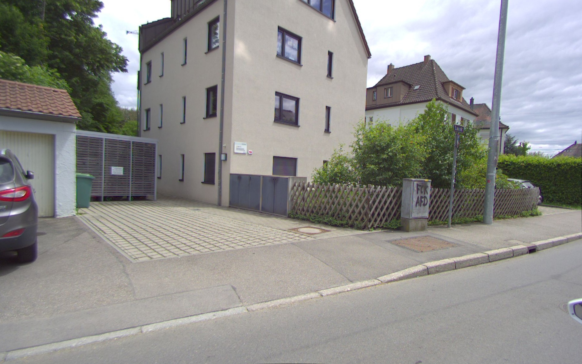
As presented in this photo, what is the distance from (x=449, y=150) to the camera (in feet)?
30.7

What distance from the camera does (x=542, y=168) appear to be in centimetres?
1767

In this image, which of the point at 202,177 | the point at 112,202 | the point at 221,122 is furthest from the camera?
the point at 202,177

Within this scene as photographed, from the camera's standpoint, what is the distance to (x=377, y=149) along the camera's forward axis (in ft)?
27.3

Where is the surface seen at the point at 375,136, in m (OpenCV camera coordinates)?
(2.28, -1.28, 8.30)

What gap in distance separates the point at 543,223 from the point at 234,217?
410 inches

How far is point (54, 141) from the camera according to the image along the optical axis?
764 centimetres

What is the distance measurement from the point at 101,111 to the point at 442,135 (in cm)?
3097

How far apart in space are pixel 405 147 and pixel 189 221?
6.37 meters

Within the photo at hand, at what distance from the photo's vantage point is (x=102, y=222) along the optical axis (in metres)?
7.23

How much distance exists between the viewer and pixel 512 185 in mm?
11802

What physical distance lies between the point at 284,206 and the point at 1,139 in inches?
289

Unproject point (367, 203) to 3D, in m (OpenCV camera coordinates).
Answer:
(1.93, 0.49, 7.71)

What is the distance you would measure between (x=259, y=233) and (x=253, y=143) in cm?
657

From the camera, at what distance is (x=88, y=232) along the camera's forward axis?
20.8ft

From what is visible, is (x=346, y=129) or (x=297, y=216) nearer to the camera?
(x=297, y=216)

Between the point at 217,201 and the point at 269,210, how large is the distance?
3.19 m

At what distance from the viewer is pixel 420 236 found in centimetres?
707

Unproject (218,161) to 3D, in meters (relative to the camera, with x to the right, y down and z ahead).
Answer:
(-3.06, -0.88, 12.23)

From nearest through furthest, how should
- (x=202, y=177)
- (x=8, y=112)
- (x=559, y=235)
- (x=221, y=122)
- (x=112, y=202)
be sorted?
(x=8, y=112) → (x=559, y=235) → (x=112, y=202) → (x=221, y=122) → (x=202, y=177)

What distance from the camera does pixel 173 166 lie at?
1563 centimetres

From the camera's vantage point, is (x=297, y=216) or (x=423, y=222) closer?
(x=423, y=222)

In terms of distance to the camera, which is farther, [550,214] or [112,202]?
[550,214]
